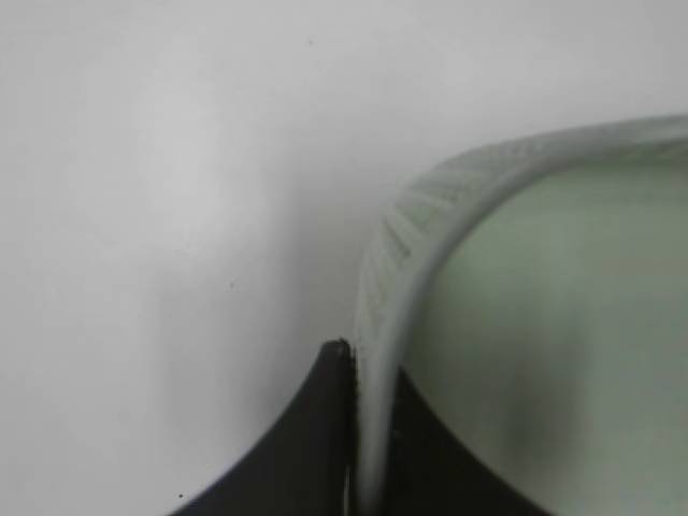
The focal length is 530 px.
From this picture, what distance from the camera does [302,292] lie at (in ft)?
0.70

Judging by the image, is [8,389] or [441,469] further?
[8,389]

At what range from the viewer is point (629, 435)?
0.20m

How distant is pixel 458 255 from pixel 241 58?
0.11 meters

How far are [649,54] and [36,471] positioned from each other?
0.971 ft

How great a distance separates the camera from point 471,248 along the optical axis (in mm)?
188

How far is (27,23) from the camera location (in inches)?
7.09

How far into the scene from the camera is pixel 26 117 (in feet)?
0.61

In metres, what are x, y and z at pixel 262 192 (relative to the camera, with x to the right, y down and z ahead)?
(-0.031, -0.018, 0.203)

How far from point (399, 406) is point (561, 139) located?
0.507 feet

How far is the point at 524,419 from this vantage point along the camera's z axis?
0.20 meters

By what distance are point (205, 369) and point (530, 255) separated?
13.2 cm

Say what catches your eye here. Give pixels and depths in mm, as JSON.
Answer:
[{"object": "basket", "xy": [419, 269], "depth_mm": 186}]

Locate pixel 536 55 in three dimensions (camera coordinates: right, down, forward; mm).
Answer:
(76, -73, 211)

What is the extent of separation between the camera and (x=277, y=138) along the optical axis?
0.20 metres

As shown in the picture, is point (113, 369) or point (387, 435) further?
point (113, 369)

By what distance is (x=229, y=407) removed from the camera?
21.7 cm
